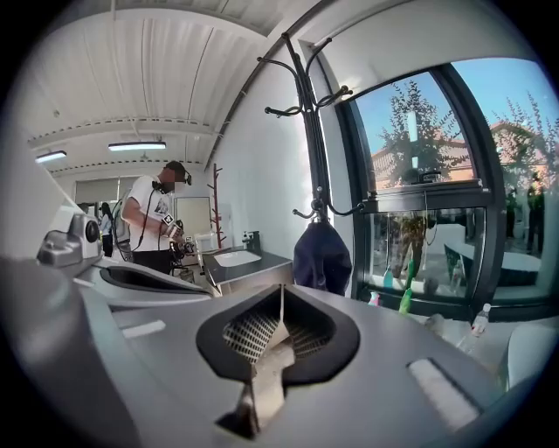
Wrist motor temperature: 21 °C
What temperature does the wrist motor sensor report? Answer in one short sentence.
The wrist motor sensor reports 21 °C.
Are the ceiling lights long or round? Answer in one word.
Long
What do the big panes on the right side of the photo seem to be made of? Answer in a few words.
Clear glass
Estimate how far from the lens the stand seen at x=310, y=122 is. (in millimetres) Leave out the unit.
322
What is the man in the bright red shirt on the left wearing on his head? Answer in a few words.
A dark cap, but his shirt is white
